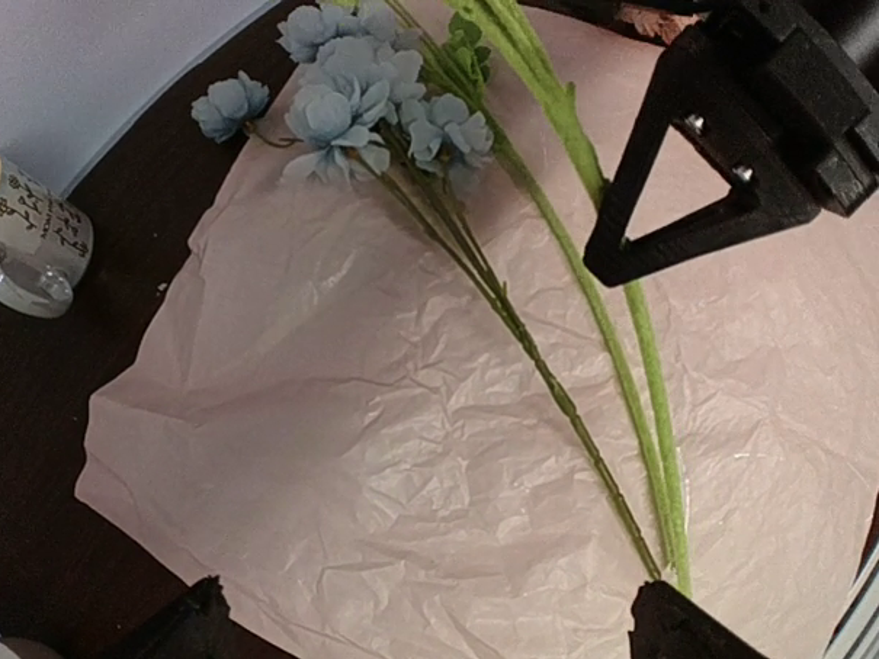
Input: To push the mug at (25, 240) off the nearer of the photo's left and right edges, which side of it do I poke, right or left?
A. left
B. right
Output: B
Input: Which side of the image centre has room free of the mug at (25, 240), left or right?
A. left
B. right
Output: B
